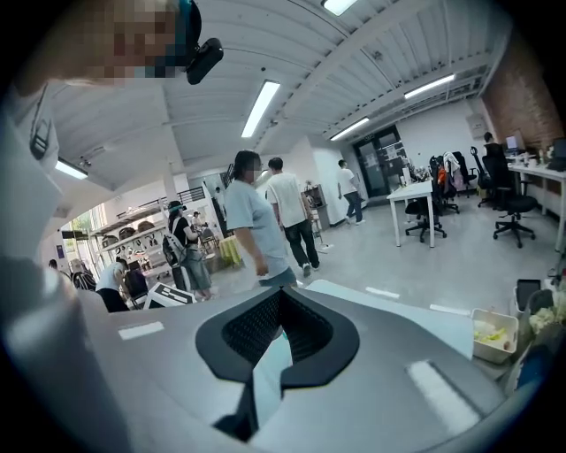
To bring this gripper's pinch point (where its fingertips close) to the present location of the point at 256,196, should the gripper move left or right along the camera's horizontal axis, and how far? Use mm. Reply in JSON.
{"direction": "left", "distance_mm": 187}

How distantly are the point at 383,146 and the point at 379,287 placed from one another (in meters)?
4.763

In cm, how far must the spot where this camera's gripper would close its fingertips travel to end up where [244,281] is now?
235.3

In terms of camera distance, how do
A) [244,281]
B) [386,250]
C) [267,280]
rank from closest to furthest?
[267,280]
[386,250]
[244,281]

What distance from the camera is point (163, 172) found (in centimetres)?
244.4

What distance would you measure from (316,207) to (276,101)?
2.644 metres

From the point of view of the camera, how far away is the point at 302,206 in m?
1.700

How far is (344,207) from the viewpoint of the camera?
13.005 feet

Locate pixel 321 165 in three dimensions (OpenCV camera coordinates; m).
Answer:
(1.073, -1.643, 3.590)

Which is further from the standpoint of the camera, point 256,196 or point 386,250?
point 386,250

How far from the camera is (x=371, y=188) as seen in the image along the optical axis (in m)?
4.459

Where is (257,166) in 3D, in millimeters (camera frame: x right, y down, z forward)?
(-205, -444, 995)

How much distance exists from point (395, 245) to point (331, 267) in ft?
3.479

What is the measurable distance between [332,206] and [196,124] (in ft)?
12.100

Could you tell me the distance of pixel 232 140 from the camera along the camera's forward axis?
2.723 meters

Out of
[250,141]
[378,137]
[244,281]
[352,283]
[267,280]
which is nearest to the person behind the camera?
[267,280]

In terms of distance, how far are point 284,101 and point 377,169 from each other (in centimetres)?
395.9

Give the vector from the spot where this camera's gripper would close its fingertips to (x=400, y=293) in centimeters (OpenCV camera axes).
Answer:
(110.5, 60.9, 83.6)

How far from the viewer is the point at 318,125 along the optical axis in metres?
3.003

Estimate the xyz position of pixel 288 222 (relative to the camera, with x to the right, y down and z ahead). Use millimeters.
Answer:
(61, -10, 1686)

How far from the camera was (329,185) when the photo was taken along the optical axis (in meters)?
3.684

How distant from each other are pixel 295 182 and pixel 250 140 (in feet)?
7.465

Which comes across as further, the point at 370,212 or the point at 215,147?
the point at 370,212

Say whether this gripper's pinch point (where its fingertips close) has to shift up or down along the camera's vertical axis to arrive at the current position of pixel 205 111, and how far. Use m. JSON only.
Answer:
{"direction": "up", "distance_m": 1.833}

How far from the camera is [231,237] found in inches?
108.96

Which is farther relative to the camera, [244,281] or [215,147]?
[215,147]

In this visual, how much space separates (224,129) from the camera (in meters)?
2.245
